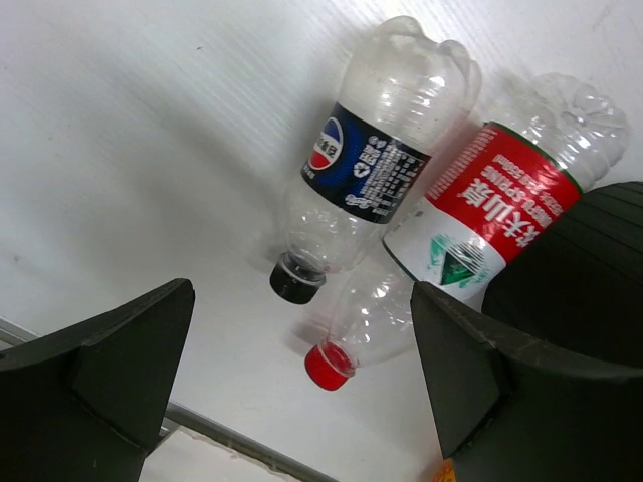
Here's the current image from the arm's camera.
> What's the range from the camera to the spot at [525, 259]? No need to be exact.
Approx. 268 mm
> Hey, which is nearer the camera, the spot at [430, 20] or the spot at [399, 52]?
The spot at [399, 52]
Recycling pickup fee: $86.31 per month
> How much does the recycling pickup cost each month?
The recycling pickup costs $86.31 per month.
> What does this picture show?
Two clear plastic bottles lie side by side on a pale surface, seen from above between a pair of black gripper fingers.
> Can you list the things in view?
Two clear plastic bottles, two black gripper fingers, a dark object at the right edge and a pale surface.
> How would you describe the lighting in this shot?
Soft and somewhat dim
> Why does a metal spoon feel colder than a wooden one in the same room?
Metal conducts heat away from your hand faster than wood does.
